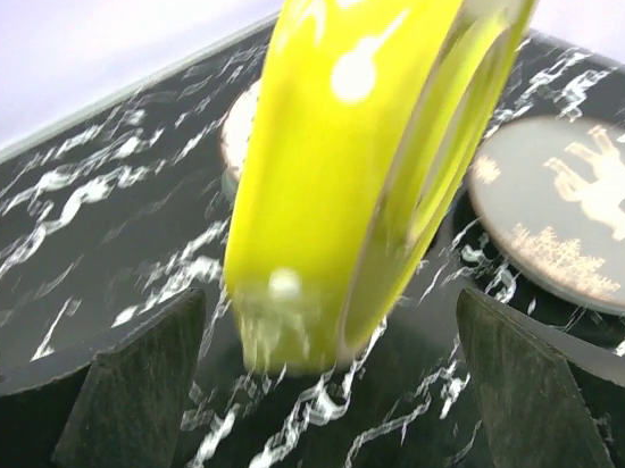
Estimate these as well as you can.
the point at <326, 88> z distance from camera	8 centimeters
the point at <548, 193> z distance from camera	38 centimeters
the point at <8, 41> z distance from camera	47 centimeters
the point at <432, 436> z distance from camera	27 centimeters
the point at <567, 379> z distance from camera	8 centimeters
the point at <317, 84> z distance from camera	8 centimeters
